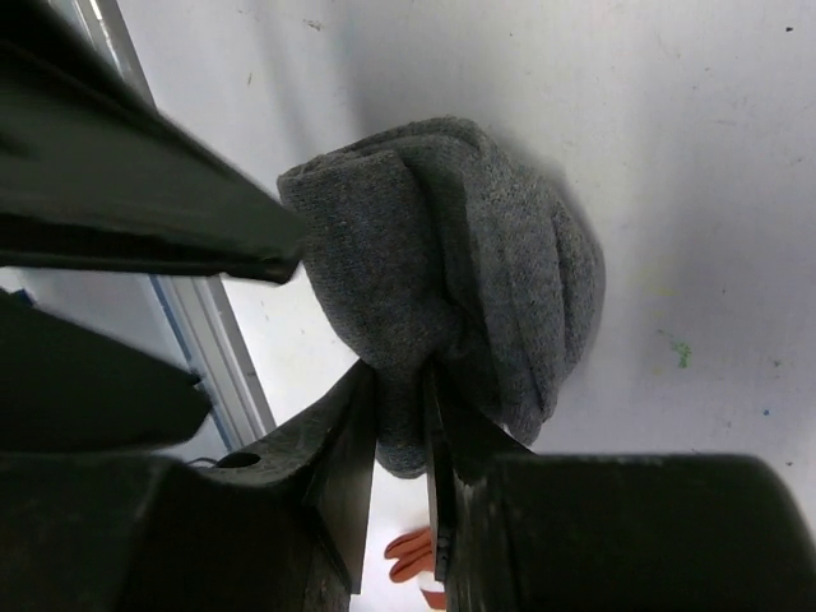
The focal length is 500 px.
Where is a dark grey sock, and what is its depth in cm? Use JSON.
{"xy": [446, 254], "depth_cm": 12.8}
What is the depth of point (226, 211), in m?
0.065
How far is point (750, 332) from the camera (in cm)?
10.3
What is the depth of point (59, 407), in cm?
8.4
